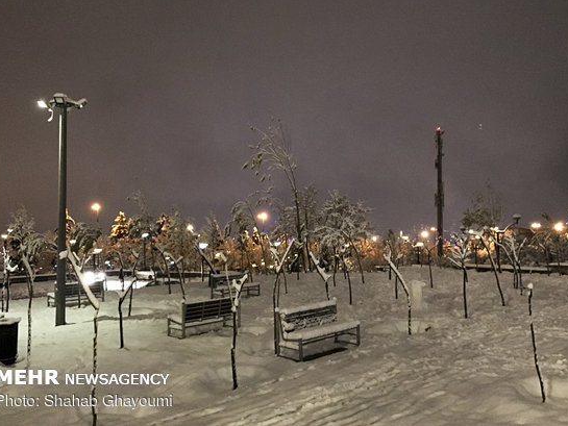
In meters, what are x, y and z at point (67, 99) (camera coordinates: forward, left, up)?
(12.73, 6.47, 3.39)

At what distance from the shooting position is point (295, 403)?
6456 mm

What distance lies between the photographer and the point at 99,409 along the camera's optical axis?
6.59 meters

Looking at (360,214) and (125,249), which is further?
(125,249)

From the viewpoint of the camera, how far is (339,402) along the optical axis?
6443 mm

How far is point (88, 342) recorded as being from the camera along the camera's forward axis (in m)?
10.4

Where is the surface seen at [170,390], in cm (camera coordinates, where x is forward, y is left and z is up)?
(731, 195, -306)

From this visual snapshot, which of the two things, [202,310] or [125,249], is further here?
[125,249]

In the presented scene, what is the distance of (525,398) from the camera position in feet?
19.9

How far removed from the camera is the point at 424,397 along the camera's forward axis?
21.2 feet

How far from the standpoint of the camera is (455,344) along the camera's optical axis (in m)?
9.76

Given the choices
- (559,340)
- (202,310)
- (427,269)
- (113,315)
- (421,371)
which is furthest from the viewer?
(427,269)

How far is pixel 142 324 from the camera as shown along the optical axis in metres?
12.7

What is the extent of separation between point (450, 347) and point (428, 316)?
11.9 feet

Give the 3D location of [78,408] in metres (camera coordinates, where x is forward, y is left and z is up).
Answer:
(6.53, 3.14, -3.00)

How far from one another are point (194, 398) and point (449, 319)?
332 inches

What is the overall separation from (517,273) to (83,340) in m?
18.2

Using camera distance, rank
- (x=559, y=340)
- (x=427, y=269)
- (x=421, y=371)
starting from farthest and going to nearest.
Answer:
(x=427, y=269)
(x=559, y=340)
(x=421, y=371)

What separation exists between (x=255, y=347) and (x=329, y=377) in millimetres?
2947

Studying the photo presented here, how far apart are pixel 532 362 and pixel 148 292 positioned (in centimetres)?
1639

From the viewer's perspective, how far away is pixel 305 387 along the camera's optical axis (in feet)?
23.5

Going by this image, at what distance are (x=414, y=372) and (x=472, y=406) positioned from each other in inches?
72.5

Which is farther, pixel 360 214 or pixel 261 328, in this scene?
pixel 360 214
